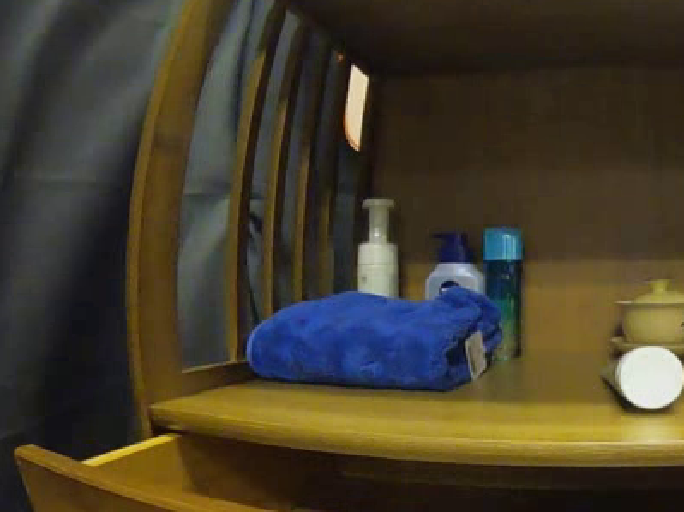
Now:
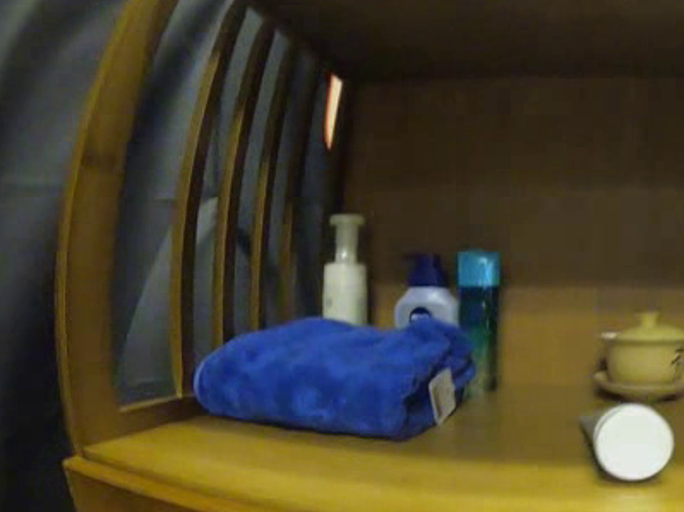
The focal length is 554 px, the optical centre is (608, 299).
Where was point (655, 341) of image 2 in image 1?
[666, 304]
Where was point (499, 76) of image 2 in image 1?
[515, 69]
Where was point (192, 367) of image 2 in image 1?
[245, 335]
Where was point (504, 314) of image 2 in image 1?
[527, 287]
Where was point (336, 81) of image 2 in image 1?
[363, 76]
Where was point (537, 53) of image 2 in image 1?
[550, 48]
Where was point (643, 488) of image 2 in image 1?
[662, 415]
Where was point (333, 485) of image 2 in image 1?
[388, 422]
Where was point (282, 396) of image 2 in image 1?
[334, 354]
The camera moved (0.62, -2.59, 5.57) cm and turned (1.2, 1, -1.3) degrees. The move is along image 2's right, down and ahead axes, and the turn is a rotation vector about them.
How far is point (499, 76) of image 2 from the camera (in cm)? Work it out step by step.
Same point in image 1: (515, 69)
Lens distortion: too large to triangulate
Estimated depth ≈ 62.9 cm
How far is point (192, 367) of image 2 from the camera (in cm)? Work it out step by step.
Same point in image 1: (245, 335)
Lens distortion: too large to triangulate
Estimated depth ≈ 37.5 cm
